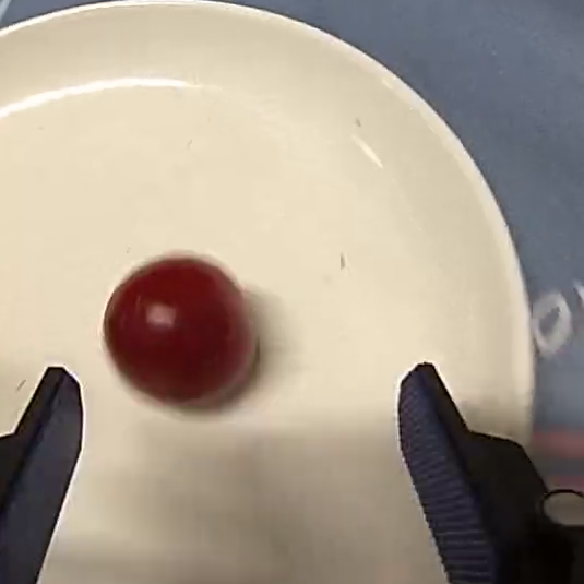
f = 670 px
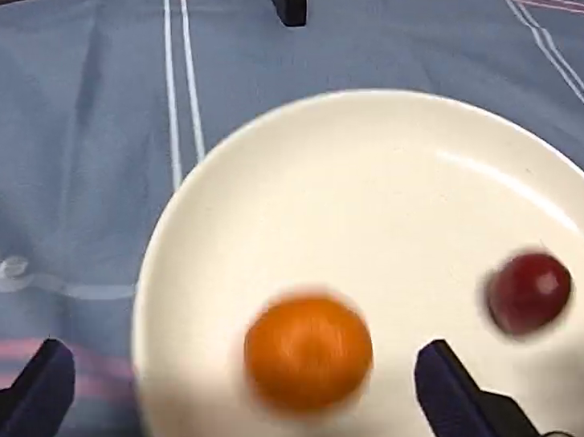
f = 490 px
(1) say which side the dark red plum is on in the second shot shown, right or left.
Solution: Right.
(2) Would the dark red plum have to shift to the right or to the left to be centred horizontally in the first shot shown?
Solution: Right.
